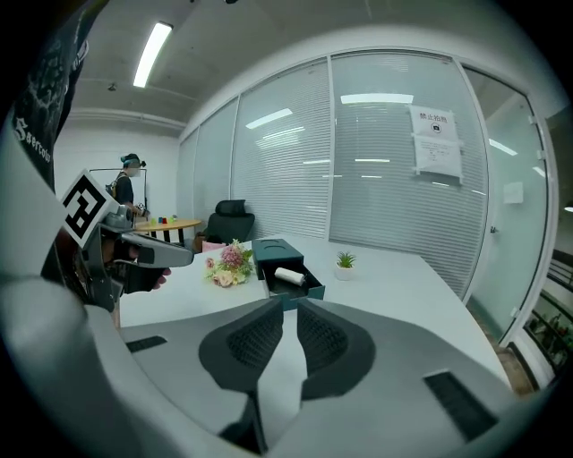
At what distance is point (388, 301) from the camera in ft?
0.978

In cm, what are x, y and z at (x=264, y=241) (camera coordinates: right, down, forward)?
(-11.0, 4.8, 61.6)

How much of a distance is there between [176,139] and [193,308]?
4.026 metres

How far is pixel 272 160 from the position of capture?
111.3cm

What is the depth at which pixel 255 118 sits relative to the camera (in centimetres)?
115.6

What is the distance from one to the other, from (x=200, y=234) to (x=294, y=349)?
1575 millimetres

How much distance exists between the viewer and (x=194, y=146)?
74.95 inches

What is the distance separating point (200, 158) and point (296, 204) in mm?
1884

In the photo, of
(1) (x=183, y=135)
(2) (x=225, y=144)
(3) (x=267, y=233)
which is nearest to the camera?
(3) (x=267, y=233)

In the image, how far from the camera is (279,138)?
1047mm

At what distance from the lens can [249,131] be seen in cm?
121.8

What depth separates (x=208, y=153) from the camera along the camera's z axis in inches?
65.30

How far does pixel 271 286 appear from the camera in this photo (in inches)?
14.50

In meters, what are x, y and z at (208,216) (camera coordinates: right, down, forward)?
(-1.152, -0.211, 1.770)

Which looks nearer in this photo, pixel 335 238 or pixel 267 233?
pixel 335 238

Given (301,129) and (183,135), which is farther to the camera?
(183,135)

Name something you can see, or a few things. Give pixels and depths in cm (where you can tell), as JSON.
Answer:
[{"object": "yellow round table", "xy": [175, 224], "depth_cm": 140.8}, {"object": "person", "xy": [124, 190]}]

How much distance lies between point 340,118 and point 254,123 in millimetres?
879
